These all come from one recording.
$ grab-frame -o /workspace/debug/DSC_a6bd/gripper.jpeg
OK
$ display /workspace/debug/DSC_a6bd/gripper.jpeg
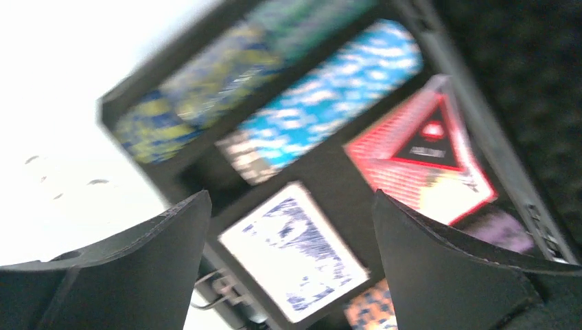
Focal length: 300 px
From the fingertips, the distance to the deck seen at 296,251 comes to 7.5 centimetres.
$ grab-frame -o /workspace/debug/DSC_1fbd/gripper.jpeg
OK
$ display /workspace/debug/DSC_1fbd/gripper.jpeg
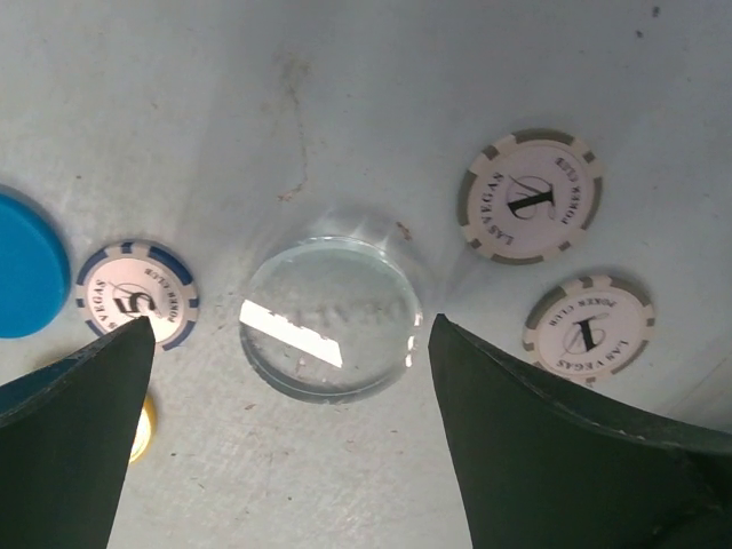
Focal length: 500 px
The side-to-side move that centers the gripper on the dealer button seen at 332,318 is 1.4 centimetres to the right.
